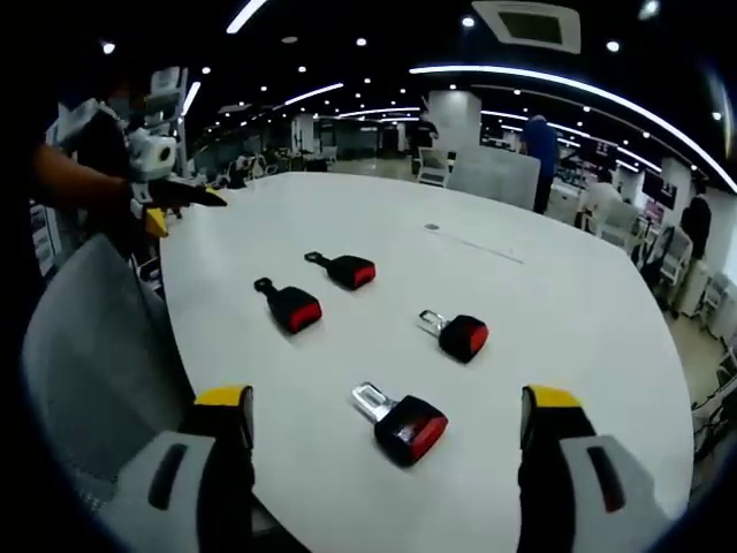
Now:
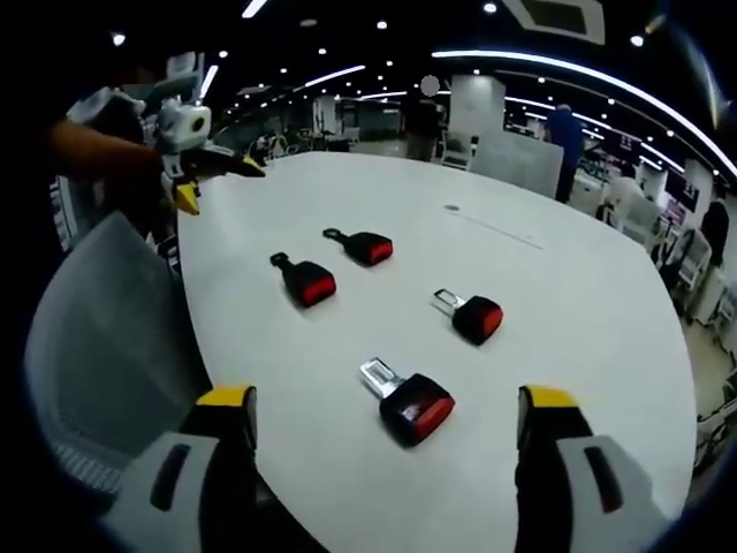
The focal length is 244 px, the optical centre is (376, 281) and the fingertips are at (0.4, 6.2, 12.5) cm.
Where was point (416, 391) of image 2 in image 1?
[410, 412]
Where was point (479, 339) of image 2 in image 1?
[466, 357]
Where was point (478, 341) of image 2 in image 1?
[465, 359]
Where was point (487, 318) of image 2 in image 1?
[473, 336]
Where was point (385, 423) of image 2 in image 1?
[380, 445]
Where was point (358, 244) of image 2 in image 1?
[341, 267]
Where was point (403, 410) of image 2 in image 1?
[398, 432]
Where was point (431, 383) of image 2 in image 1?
[423, 403]
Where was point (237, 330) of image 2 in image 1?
[224, 356]
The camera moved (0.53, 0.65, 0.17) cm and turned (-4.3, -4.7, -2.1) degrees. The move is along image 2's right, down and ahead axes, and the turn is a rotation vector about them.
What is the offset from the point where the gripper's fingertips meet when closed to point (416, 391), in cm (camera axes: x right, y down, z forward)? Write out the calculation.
Same point in image 1: (410, 412)
Lens distortion: too large to triangulate
Depth ≈ 17.6 cm
Right of the camera ≈ 3.1 cm
Down from the camera ≈ 8.6 cm
From the fingertips = (right, down, depth) - fingertips = (3.1, 8.6, 17.6) - (0.4, 6.2, 12.5) = (2.7, 2.4, 5.1) cm
Between the fingers? no
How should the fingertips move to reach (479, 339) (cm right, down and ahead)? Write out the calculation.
Same point in image 1: (466, 357)
Lens distortion: small
With the camera's turn undone = (466, 357) rotated by (4.3, 4.7, 2.1) degrees = (485, 343)
Disparity in x = 485 - 479 = 6 px, too small to triangulate
Depth ≈ 23.7 cm
Right of the camera ≈ 10.9 cm
Down from the camera ≈ 6.1 cm
From the fingertips = (right, down, depth) - fingertips = (10.9, 6.1, 23.7) - (0.4, 6.2, 12.5) = (10.5, -0.1, 11.2) cm
Between the fingers? no
